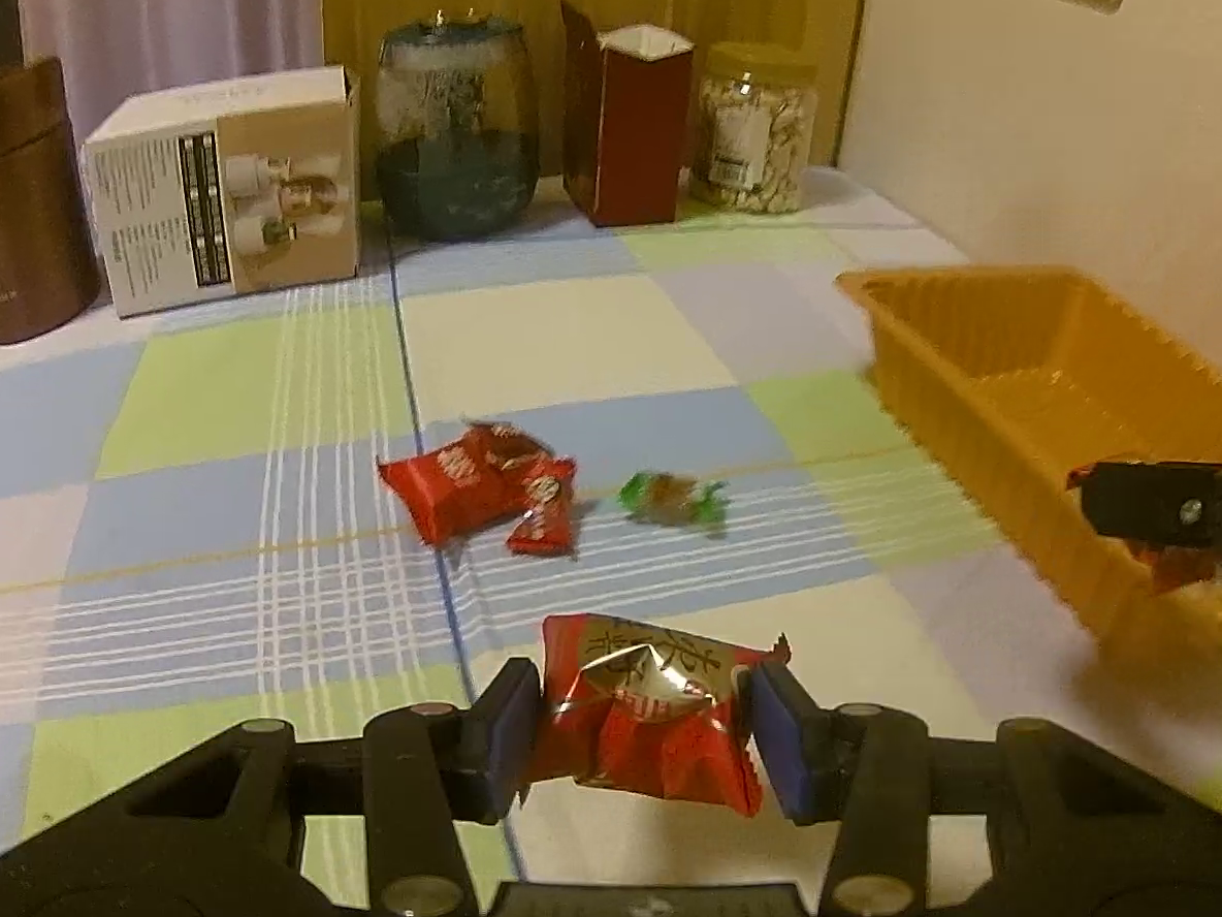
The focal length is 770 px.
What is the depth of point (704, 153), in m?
0.60
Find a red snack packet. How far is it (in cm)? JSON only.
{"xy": [637, 699], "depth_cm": 14.0}
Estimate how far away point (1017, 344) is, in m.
0.44
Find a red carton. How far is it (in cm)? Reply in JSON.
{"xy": [625, 78], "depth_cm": 49.4}
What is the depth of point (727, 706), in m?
0.14
